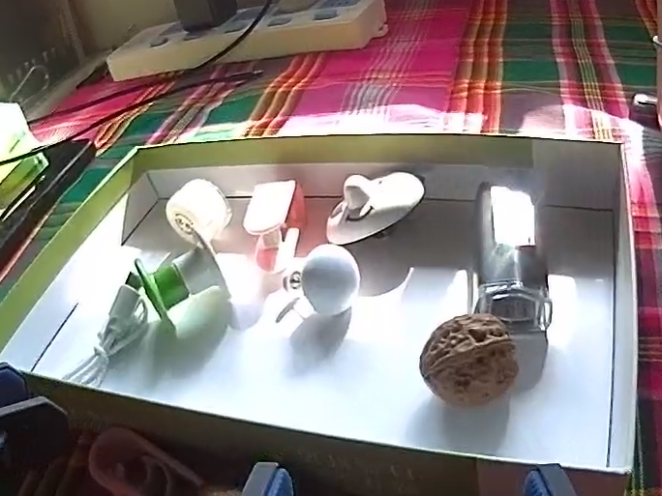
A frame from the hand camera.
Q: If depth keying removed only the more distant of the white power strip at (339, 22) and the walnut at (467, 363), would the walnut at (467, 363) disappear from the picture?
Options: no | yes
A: no
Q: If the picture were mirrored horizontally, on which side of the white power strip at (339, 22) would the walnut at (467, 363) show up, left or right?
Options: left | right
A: left
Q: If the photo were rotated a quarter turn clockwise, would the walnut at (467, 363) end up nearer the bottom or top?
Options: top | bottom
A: bottom
